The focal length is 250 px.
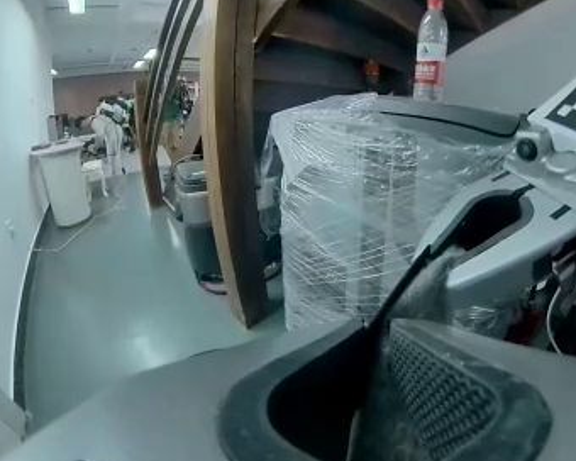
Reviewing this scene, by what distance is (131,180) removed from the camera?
11.349ft

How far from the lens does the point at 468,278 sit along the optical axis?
11.4 centimetres

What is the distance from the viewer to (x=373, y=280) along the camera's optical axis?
1.724 ft

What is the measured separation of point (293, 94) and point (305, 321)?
1.078m

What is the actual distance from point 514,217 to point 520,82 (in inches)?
61.05

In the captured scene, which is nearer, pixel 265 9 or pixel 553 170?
pixel 553 170

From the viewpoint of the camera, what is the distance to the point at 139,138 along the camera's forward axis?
2.269m

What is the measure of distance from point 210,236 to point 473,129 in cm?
126.1

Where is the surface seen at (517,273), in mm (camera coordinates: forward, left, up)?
(101, -120, -28)

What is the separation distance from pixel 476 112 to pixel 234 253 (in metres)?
0.985

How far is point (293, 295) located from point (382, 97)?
59.2 centimetres

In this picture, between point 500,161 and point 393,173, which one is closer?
point 500,161

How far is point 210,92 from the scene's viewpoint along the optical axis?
2.697 feet

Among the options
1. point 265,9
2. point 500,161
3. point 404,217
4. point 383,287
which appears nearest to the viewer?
point 500,161

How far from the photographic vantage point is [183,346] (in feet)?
4.054

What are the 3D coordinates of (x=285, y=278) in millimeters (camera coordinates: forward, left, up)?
(786, 10, -144)

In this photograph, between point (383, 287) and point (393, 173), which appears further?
point (383, 287)

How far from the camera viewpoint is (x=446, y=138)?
13.46 inches

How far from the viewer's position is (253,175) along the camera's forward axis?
39.83 inches

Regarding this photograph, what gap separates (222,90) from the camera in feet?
2.690

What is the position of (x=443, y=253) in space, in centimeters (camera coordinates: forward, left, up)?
(13.8, -9.3, -1.6)

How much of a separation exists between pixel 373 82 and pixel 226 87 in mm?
713

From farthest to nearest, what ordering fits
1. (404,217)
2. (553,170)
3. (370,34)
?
(370,34) → (404,217) → (553,170)
